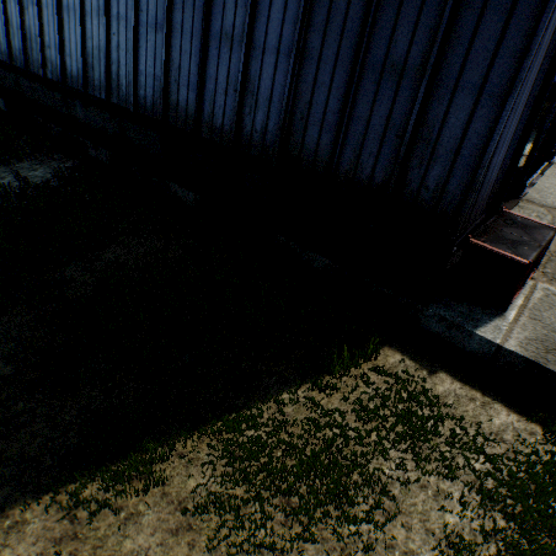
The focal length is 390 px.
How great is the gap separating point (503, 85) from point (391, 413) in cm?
554

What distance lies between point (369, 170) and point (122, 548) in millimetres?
7283

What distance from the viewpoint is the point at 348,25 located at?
7393mm

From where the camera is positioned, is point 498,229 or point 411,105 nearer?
point 411,105

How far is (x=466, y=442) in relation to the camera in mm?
6055

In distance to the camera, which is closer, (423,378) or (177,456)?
(177,456)

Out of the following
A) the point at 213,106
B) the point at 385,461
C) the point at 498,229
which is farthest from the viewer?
the point at 213,106

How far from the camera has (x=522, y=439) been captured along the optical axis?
6207mm

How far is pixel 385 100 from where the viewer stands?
7.29 metres

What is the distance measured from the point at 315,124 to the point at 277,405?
5731 millimetres

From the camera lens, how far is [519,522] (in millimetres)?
5161

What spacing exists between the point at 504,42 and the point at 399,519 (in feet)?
23.5

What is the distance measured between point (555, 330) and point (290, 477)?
573 centimetres

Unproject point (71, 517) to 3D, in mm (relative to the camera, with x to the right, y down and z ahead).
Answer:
(-2679, 3131, 5230)

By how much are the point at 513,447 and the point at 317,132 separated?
269 inches

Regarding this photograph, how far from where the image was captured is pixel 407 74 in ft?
22.7

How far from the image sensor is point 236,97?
30.8ft

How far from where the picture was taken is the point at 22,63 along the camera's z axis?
16086 millimetres

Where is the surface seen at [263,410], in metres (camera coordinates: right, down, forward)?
(-0.22, 2.21, 6.56)

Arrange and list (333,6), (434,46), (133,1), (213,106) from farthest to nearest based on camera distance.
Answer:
(133,1) > (213,106) > (333,6) > (434,46)

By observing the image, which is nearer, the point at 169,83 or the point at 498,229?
the point at 498,229

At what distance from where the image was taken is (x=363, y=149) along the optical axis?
781 centimetres

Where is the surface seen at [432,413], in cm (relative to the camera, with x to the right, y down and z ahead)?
(264, 232, 658)
